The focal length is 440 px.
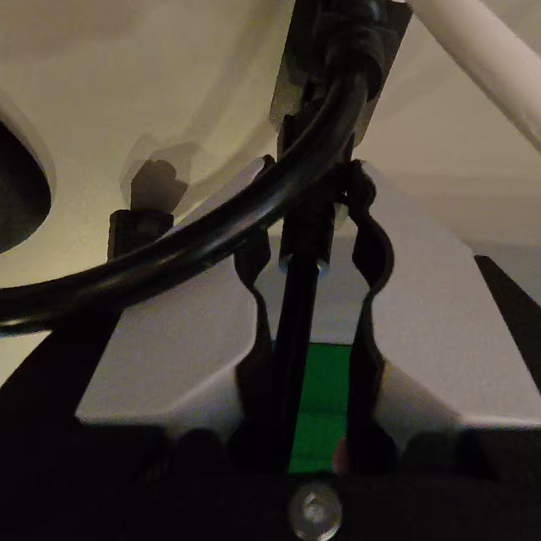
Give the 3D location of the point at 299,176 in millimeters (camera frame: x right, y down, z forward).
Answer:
(6, -18, 80)

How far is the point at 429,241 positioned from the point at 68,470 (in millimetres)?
75

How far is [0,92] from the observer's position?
200mm

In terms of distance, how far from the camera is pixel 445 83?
6.55 inches

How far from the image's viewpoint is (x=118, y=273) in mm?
78

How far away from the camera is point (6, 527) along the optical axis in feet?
0.196

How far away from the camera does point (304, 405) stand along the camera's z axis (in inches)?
10.60

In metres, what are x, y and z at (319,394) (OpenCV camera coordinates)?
(0.031, 0.070, 0.274)

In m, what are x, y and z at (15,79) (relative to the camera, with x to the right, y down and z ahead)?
(-0.110, -0.085, 0.194)

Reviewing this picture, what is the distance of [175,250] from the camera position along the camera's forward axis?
77 mm

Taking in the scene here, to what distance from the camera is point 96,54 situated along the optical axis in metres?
0.180

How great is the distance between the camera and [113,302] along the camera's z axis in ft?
0.259

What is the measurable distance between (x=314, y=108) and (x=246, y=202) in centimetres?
6.4

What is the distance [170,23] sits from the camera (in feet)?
0.545
